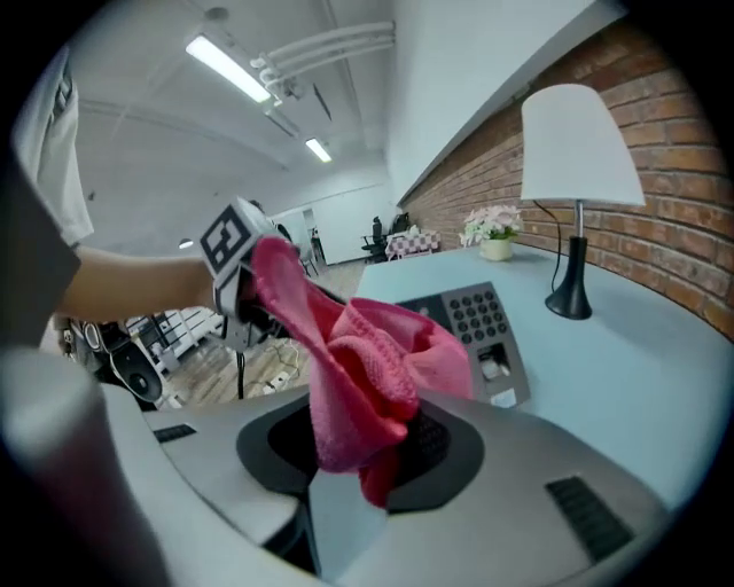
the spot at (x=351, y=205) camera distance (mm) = 4103
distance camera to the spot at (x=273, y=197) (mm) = 4113
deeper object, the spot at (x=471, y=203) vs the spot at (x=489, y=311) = spot at (x=471, y=203)
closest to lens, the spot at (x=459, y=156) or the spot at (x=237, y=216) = spot at (x=237, y=216)
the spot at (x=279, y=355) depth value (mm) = 1606
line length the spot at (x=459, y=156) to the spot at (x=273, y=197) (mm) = 4823
